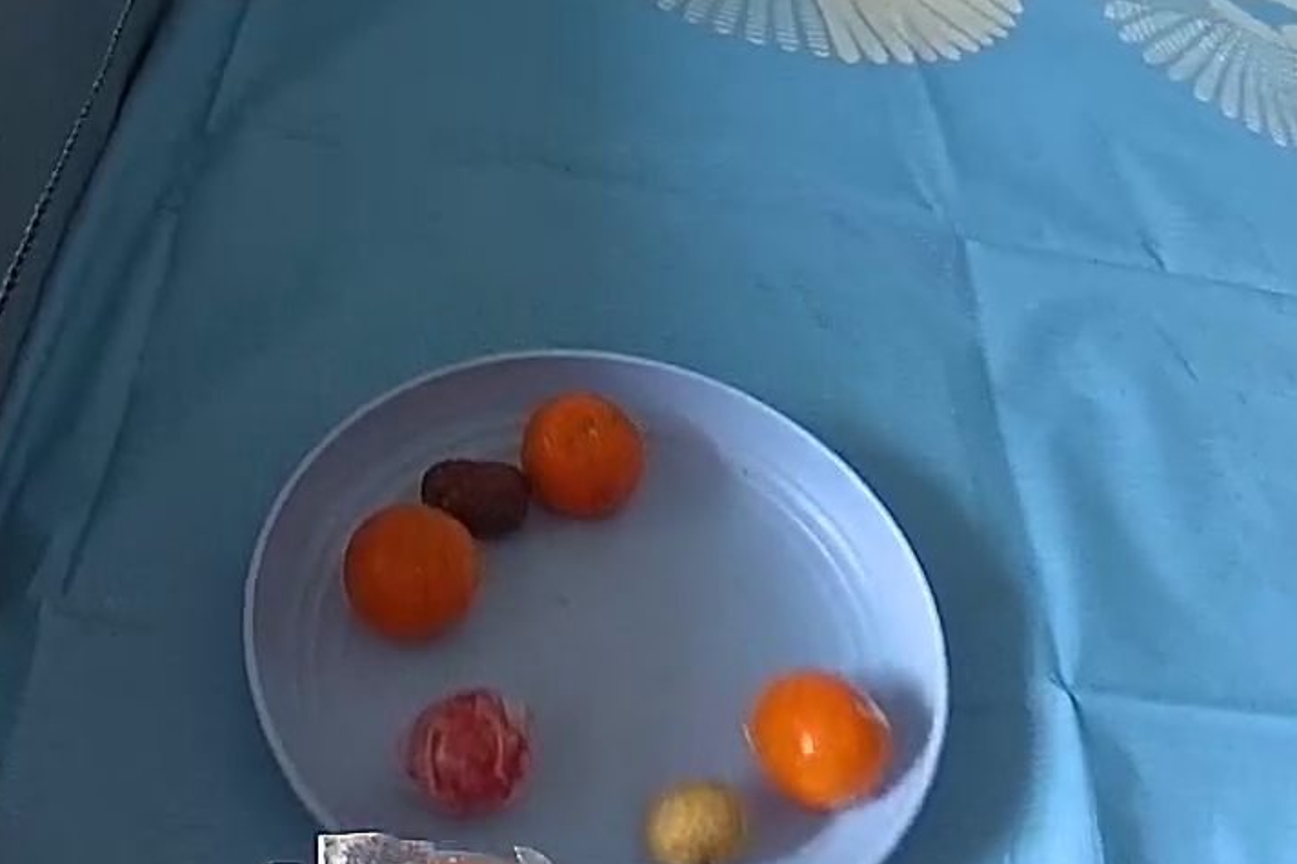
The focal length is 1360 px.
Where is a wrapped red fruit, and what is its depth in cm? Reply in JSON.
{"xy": [466, 753], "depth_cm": 34.5}
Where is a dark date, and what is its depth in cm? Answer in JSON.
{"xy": [473, 495], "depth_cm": 40.4}
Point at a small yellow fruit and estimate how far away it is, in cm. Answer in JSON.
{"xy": [690, 821], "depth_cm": 34.3}
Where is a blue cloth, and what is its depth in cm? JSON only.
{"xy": [1152, 373], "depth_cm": 49.0}
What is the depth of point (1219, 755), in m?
0.393
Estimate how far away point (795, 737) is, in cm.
35.6
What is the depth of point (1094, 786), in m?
0.382
